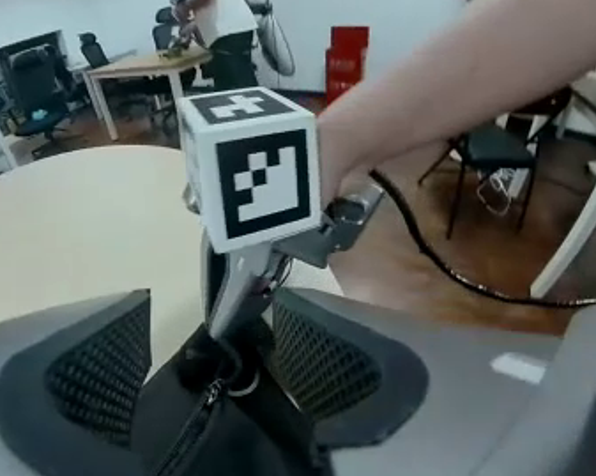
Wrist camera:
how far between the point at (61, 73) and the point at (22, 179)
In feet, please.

11.2 ft

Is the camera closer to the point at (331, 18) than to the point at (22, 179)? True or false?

False

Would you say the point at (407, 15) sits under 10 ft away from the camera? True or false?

True

